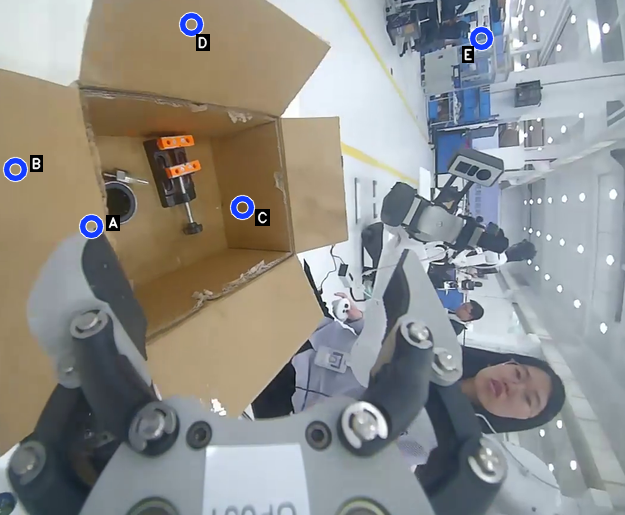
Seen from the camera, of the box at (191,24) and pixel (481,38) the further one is pixel (481,38).
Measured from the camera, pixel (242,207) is 51.8 cm away.
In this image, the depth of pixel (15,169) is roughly 14.0 cm.
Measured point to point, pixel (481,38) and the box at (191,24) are 751.7 cm apart.
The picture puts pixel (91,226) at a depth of 19.5 cm.
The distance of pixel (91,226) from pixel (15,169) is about 6.4 cm.
